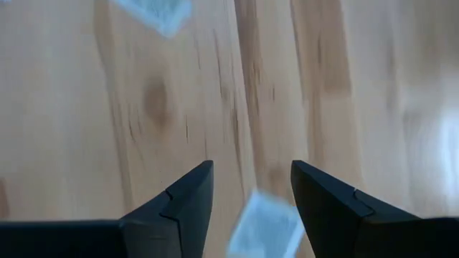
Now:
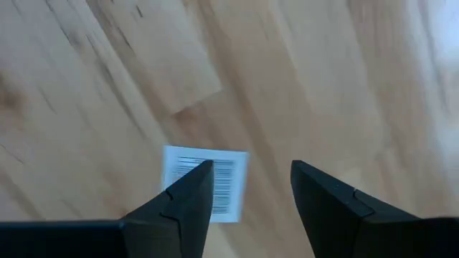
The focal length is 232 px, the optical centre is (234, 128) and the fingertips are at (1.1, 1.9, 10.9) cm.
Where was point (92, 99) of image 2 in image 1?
[217, 137]
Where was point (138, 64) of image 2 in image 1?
[258, 124]
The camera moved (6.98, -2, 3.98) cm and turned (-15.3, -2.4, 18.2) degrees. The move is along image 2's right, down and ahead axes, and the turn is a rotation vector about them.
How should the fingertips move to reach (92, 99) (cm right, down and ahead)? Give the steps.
In image 1: (217, 137)
Lens distortion: small
With the camera's turn undone = (217, 137) rotated by (15.3, 2.4, -18.2) degrees = (220, 79)
Shift in x = 220 - 92 = 128 px
Pixels from centre = 220 - 234 = -14 px
Depth = (focal length * move right - pixels from centre * move ahead) / shift = (232 * 6.98 - (-14) * 3.98) / 128 = (1619.36 - (-55.72)) / 128 = 1675.08 / 128 = 13.1 cm
Right of the camera = (x - centre x) * depth / focal length = (92 - 234) * 13.1 / 232 = -8.0 cm
Down from the camera = (y - centre y) * depth / focal length = (99 - 128) * 13.1 / 232 = -1.6 cm
From the fingertips = (right, down, depth) - fingertips = (-8.0, -1.6, 13.1) - (1.1, 1.9, 10.9) = (-9.1, -3.5, 2.2) cm
Between the fingers? no
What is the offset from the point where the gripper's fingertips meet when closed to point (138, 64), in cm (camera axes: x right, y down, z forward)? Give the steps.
In image 1: (258, 124)
Lens distortion: small
With the camera's turn undone = (258, 124) rotated by (15.3, 2.4, -18.2) degrees = (256, 52)
Shift in x = 256 - 138 = 118 px
Pixels from centre = 256 - 234 = 22 px
Depth = (focal length * move right - pixels from centre * move ahead) / shift = (232 * 6.98 - 22 * 3.98) / 118 = (1619.36 - 87.56) / 118 = 1531.8 / 118 = 13.0 cm
Right of the camera = (x - centre x) * depth / focal length = (138 - 234) * 13.0 / 232 = -5.4 cm
Down from the camera = (y - centre y) * depth / focal length = (64 - 128) * 13.0 / 232 = -3.6 cm
From the fingertips = (right, down, depth) - fingertips = (-5.4, -3.6, 13.0) - (1.1, 1.9, 10.9) = (-6.5, -5.5, 2.1) cm
Between the fingers? no
